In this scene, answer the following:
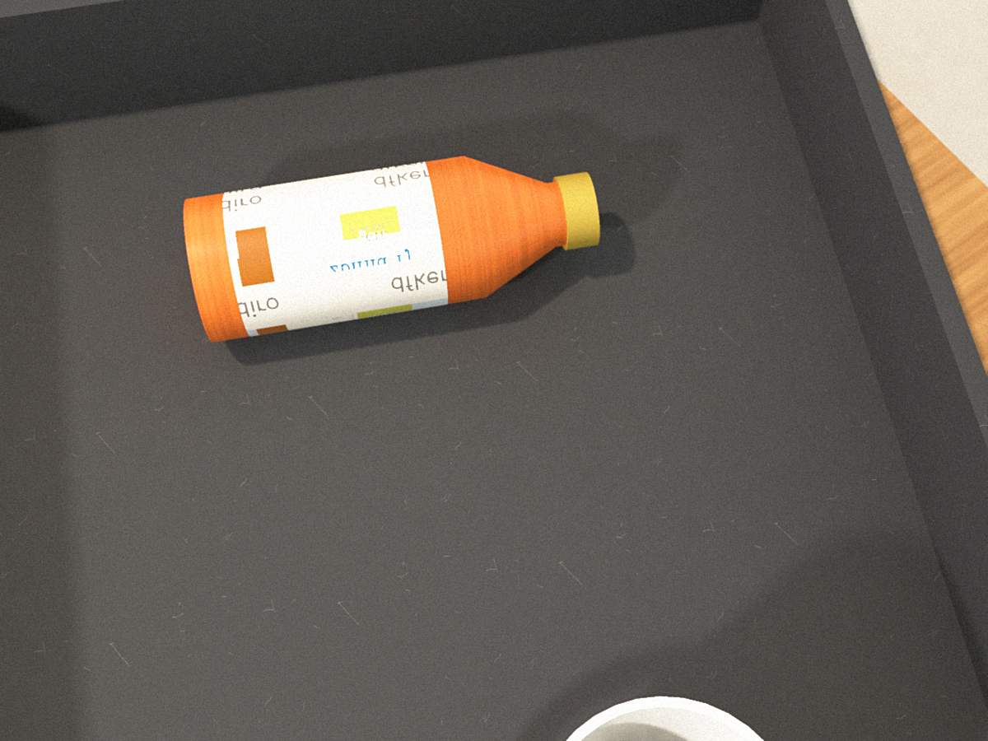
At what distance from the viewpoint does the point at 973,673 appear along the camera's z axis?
0.478 metres

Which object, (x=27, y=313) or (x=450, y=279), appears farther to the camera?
(x=27, y=313)

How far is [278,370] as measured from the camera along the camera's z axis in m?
0.526

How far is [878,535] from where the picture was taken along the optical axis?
50.0 cm

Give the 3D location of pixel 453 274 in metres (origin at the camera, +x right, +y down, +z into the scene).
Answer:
(-0.016, -0.037, 0.498)

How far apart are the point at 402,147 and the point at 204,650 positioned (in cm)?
23.2

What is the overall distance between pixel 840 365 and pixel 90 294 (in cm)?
31.3

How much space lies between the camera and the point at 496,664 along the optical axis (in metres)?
0.479

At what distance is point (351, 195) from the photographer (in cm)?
49.4

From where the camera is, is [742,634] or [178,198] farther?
[178,198]

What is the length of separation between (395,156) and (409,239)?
0.296 feet

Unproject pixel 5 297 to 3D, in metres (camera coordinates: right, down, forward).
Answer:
(-0.205, -0.031, 0.539)

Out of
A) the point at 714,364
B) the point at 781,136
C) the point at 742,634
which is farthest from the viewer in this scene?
the point at 781,136

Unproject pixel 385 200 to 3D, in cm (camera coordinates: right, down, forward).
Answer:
(-4.1, -6.5, 49.2)

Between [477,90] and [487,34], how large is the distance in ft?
0.083

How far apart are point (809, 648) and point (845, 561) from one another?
38 mm

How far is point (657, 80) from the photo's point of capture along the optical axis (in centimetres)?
58.5

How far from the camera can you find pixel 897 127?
1.901 feet

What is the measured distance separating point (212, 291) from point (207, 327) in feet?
0.056

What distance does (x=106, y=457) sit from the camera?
0.511 meters

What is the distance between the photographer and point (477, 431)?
1.693 ft

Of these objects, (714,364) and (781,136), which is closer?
(714,364)

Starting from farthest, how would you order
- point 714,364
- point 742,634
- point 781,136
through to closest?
point 781,136 > point 714,364 > point 742,634
